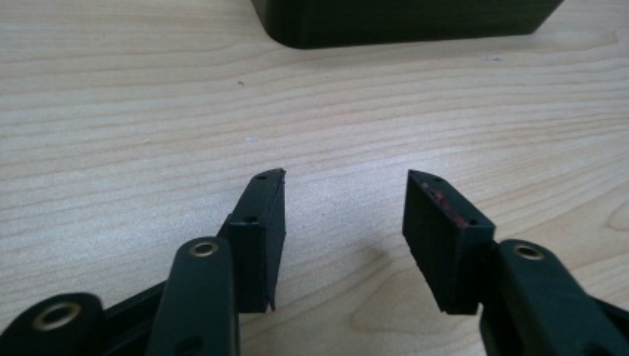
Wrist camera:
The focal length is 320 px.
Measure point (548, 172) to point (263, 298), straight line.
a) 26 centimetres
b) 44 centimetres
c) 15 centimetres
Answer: c) 15 centimetres
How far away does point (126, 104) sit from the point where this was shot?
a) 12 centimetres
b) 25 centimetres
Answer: a) 12 centimetres
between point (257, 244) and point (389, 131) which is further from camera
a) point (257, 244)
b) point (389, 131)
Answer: b) point (389, 131)
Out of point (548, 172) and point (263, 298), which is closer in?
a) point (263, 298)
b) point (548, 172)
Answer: a) point (263, 298)
